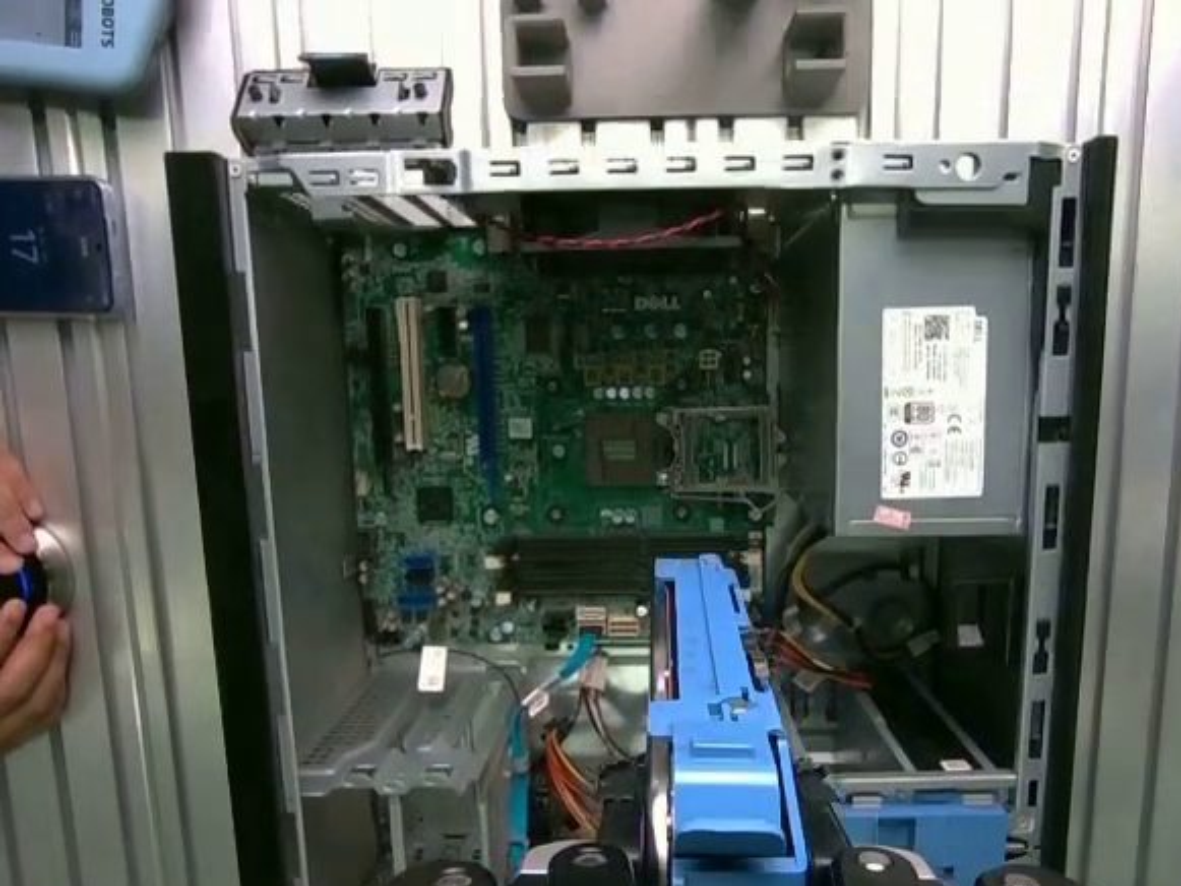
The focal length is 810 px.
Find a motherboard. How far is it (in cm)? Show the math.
Pixel: (566, 425)
Opposite edges: (353, 445), (776, 427)
Apparent span = √((776 - 353)² + (445 - 427)²) = 423 px
Physical span ≈ 24.5 cm
Distance from the camera = focal length × physical span / apparent span = 810 × 24.5 / 423 = 46.9 cm
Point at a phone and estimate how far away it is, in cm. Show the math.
Pixel: (61, 224)
Opposite edges: (60, 177), (60, 315)
Apparent span = 315 - 177 = 138 px
Physical span ≈ 7.7 cm
Distance from the camera = focal length × physical span / apparent span = 810 × 7.7 / 138 = 45.2 cm
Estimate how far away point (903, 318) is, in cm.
32.3
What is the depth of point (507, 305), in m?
0.460
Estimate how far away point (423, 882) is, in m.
0.106
